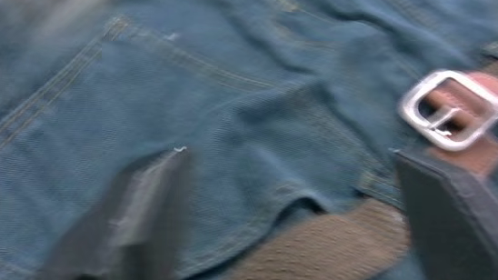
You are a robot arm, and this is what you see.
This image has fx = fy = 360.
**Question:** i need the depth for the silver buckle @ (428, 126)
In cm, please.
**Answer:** Estimated at 19.9 cm.

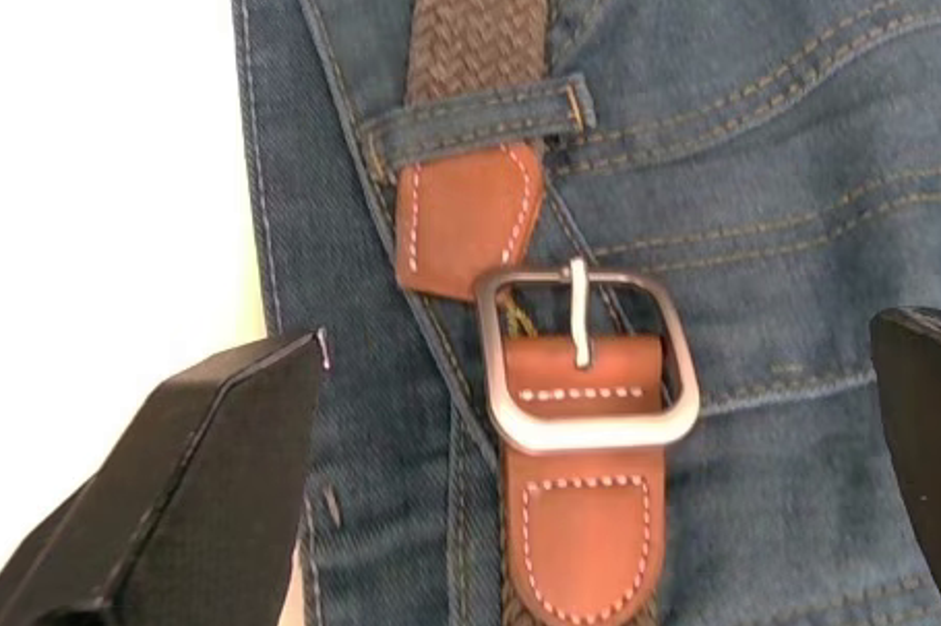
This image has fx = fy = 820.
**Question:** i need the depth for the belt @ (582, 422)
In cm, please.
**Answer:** Estimated at 14.1 cm.

